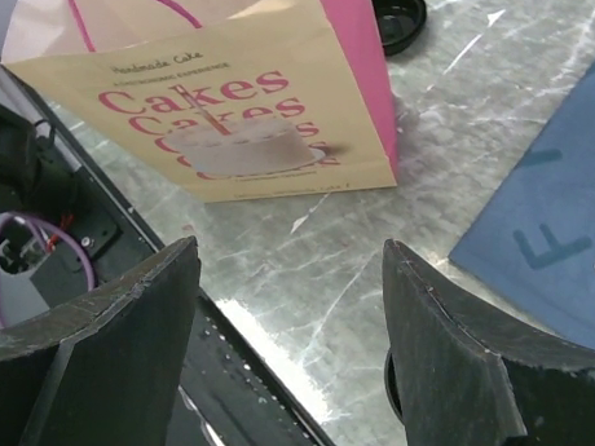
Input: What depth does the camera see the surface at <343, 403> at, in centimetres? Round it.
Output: roughly 45 centimetres
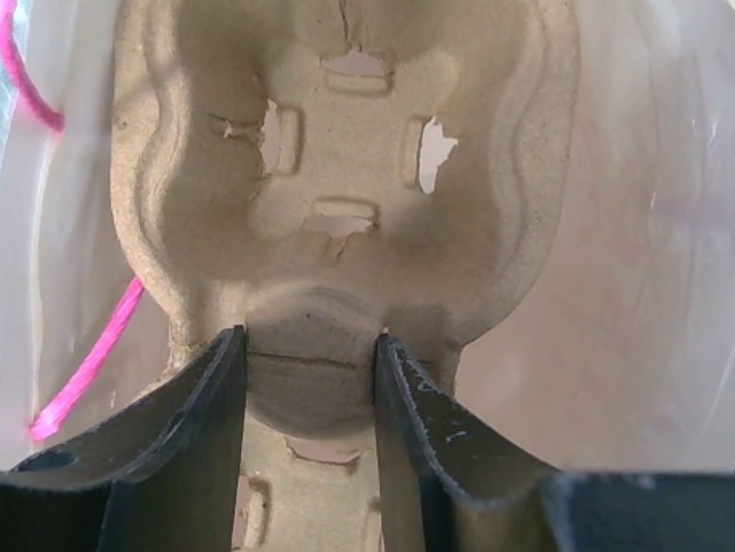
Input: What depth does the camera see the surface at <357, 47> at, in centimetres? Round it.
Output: roughly 17 centimetres
